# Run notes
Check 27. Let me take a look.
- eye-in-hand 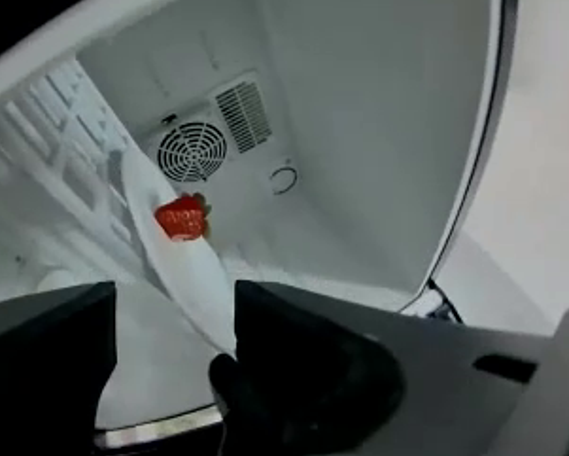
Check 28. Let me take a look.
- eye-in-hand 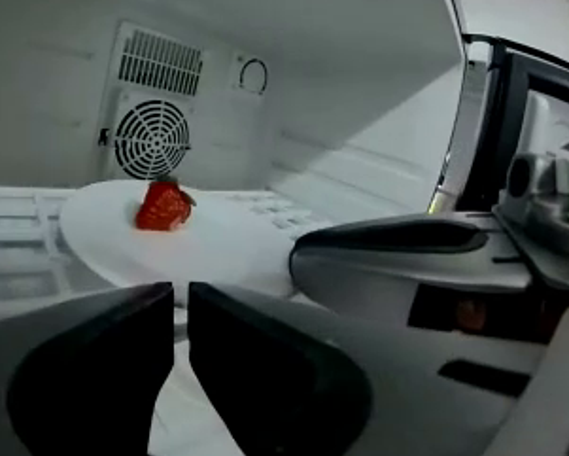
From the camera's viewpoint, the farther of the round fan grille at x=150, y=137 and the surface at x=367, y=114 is the surface at x=367, y=114.
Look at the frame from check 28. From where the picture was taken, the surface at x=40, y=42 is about 12.0 cm away.
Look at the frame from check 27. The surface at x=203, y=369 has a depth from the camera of 33.7 cm.
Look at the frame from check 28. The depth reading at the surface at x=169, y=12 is 18.6 cm.
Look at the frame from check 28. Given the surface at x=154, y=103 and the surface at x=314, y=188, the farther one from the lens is the surface at x=314, y=188.
